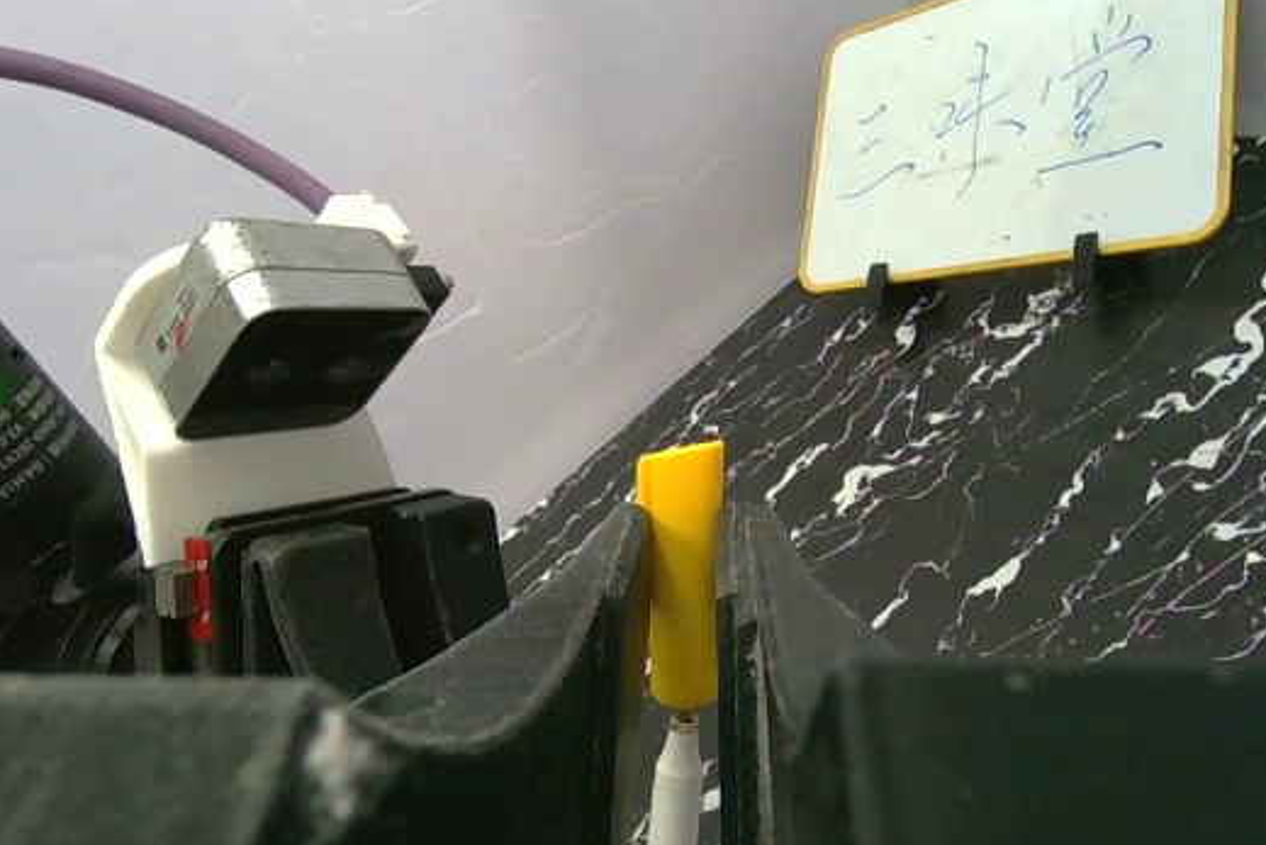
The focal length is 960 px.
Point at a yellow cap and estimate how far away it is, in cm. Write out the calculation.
Location: (680, 483)
Endpoints: (681, 449), (681, 707)
Apparent span = 707 − 449 = 258 px
Actual span ≈ 4.1 cm
Depth = focal length × actual span ÷ apparent span = 960 × 4.1 ÷ 258 = 15.3 cm
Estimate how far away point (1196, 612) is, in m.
0.38
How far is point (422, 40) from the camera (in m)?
0.65
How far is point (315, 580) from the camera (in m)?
0.18
